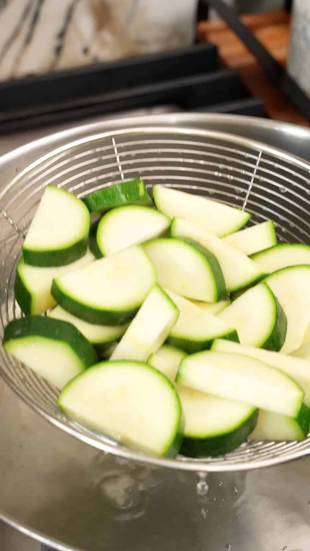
Prompt: Estimate the distance from the camera to the zucchini slice at (127, 405).
Response: Roughly 296 millimeters.

Prompt: Is the zucchini slice at (127, 405) more than 20 millimeters wide, edge to edge? Reply YES or NO.
Response: YES

Prompt: What's the range from the camera to the sliced zucchini at (241, 380)?
Response: 298 millimeters from the camera.

Prompt: What is the longest dimension of the sliced zucchini at (241, 380)?
Response: 49 millimeters end to end.

